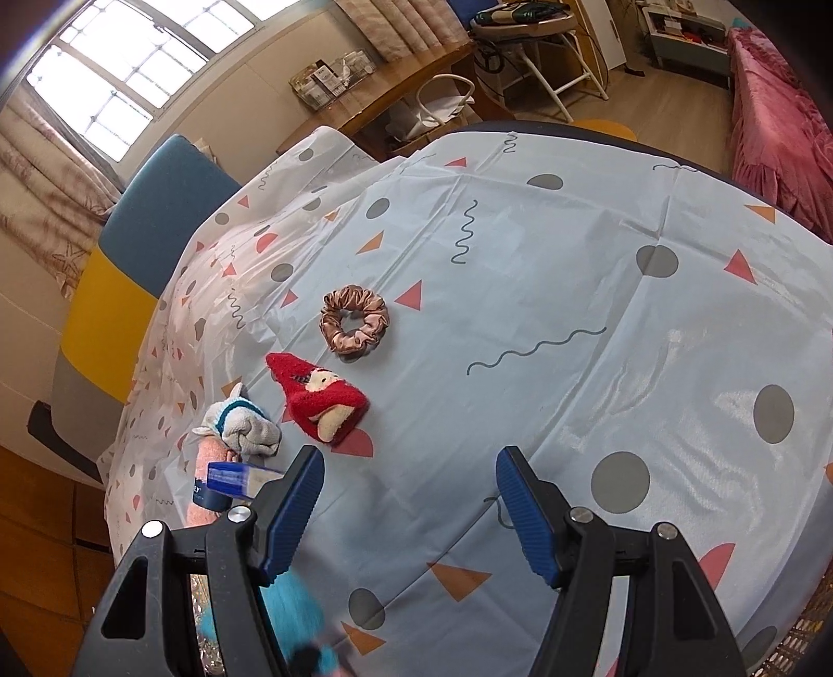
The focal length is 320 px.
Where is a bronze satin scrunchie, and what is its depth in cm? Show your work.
Location: (354, 299)
Edges: (323, 335), (385, 304)
Apparent span = √((385 − 323)² + (335 − 304)²) = 69 px
True span ≈ 5.6 cm
Distance from the camera = focal length × true span / apparent span = 320 × 5.6 / 69 = 26.0 cm
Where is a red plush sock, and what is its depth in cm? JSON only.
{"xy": [322, 403], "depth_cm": 19.7}
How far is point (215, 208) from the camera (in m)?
0.64
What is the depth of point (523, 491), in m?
0.09
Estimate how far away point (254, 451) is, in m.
0.23
